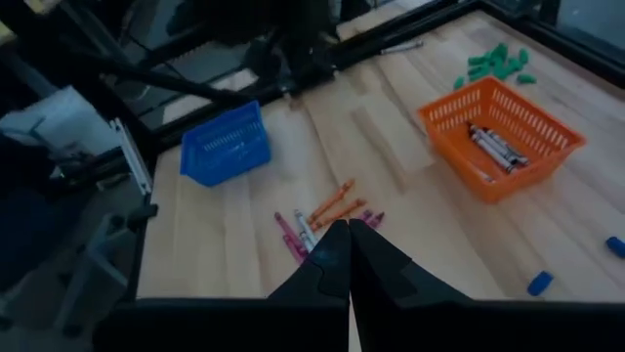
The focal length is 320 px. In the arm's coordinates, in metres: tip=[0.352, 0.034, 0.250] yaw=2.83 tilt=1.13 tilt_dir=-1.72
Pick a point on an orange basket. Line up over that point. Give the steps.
Orange basket: pixel (486, 104)
Going straight down, the gripper lands: below the picture
Error right in the picture: about 0.163 m
Error up in the picture: about 0.311 m
Picture right, in the arm's axes = (cos(yaw), sin(yaw)) = (cos(2.83), sin(2.83)) = (-0.952, 0.307)
Picture up, in the arm's axes = (-sin(yaw), cos(yaw)) = (-0.307, -0.952)
Move = error right * picture right + error up * picture up = 0.163 * (-0.952, 0.307) + 0.311 * (-0.307, -0.952) = (-0.251, -0.246) m
Target = tip + move = (0.352, 0.034) + (-0.251, -0.246) = (0.101, -0.212) m
Distance to move = sqrt((-0.251)^2 + (-0.246)^2) = 0.351 m
Lined up before the move (within 0.02 m)? 0.351 >= 0.02, so no
